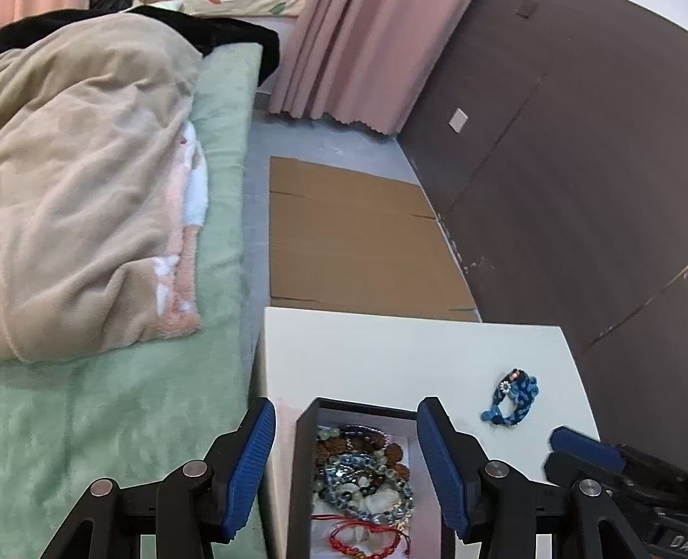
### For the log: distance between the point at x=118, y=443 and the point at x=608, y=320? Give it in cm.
93.3 centimetres

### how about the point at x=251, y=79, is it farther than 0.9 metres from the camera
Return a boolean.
false

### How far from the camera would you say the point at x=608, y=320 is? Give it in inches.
24.7 inches

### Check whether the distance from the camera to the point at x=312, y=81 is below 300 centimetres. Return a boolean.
true

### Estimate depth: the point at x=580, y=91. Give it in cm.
68.7 centimetres

